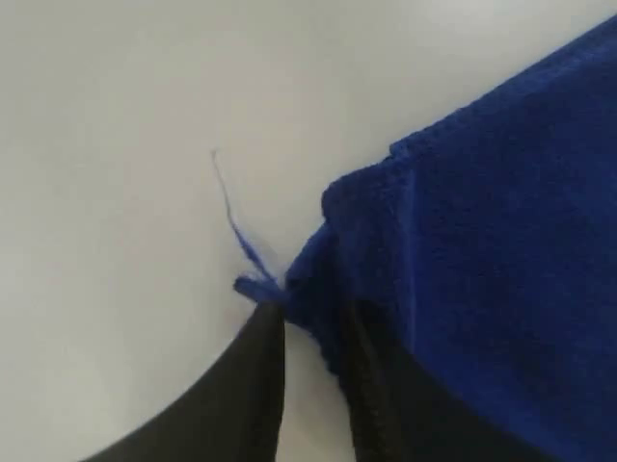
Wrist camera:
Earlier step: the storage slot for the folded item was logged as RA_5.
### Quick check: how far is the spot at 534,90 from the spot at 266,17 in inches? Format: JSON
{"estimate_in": 3.7}

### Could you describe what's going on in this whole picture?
A dark blue piece of fabric lies on a plain, pale surface, with a folded, bunched corner near the middle and a loose thread poking out. Dark, blurry shapes, possibly gripper fingers, show at the bottom edge.

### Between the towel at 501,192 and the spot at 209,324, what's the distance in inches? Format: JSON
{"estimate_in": 4.0}

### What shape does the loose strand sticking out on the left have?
Thin and slightly curved

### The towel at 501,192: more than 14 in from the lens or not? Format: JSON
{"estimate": false}

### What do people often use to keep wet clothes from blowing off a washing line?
Clothes pegs

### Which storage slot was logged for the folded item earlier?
RA_5

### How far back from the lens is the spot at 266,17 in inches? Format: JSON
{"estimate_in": 6.7}

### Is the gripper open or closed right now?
I can't tell for sure, because only dark, blurry shapes show at the bottom edge.

